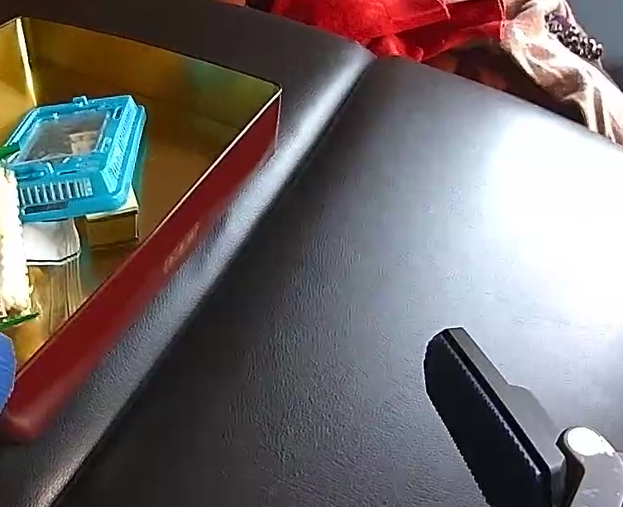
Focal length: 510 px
Question: Which is more close to camera, point (166, 360) or point (443, 311)?
Answer: Point (166, 360).

Question: What is the distance between the camera and point (64, 84) in inches?
Answer: About 15.8in.

Question: What's the 3D distance point (166, 360) to point (540, 98) in inches?
Answer: About 22.5in.

Question: So is point (69, 330) further from the camera than 12in, would you say?
Answer: No.

Question: is the camera less than 7in away from point (47, 79)
Answer: No.

